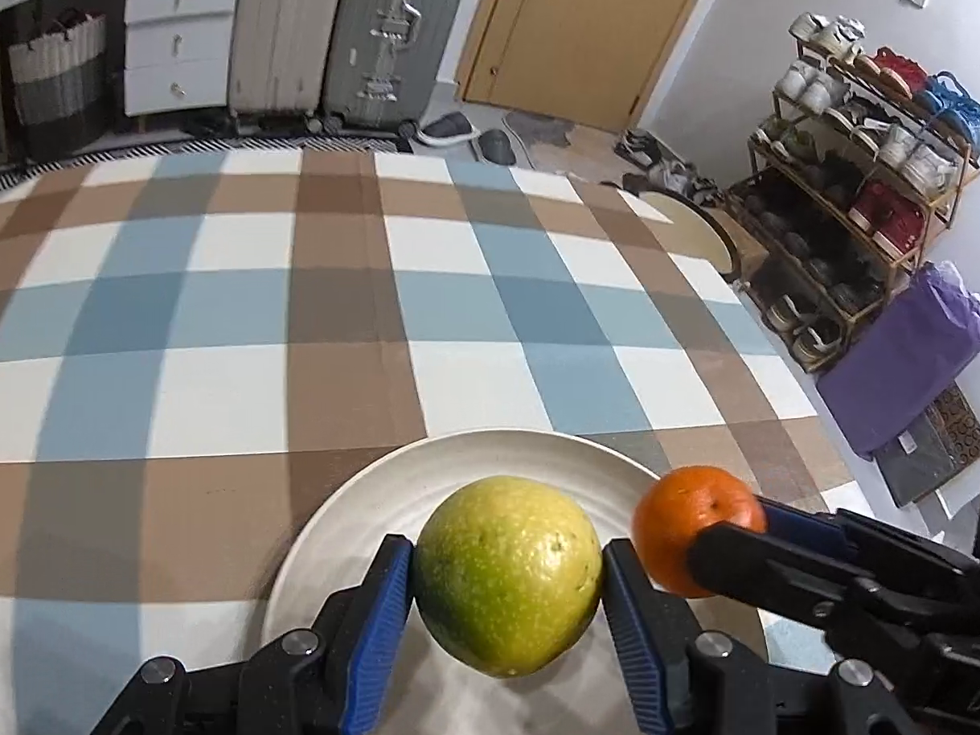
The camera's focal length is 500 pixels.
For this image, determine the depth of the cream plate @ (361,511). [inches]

7.8 in

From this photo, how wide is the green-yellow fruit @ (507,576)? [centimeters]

4.4 cm

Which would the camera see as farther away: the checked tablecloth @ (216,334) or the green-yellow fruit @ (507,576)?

The checked tablecloth

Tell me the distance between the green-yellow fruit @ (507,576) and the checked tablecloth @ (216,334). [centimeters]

23.8 cm

